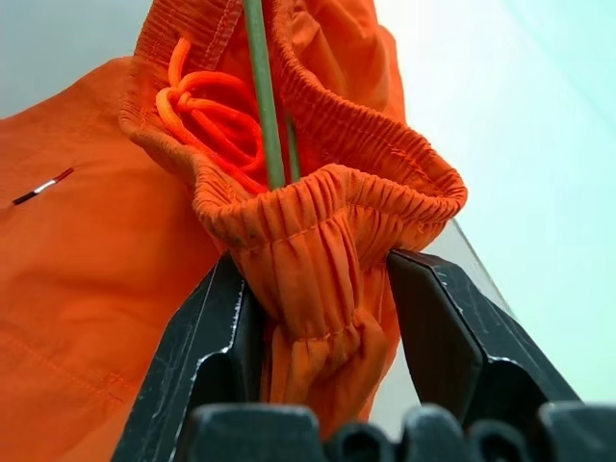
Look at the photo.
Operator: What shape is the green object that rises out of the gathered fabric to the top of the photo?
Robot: Long, thin and straight
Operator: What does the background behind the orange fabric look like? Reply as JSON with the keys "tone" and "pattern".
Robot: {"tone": "pale", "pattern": "mostly plain"}
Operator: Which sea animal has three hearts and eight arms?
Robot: An octopus
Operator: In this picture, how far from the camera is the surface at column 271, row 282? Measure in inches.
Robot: The camera is 2.8 inches from the surface at column 271, row 282.
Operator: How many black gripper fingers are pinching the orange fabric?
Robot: Two gripper fingers are pinching it.
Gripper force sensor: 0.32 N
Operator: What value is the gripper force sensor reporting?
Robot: 0.32 N
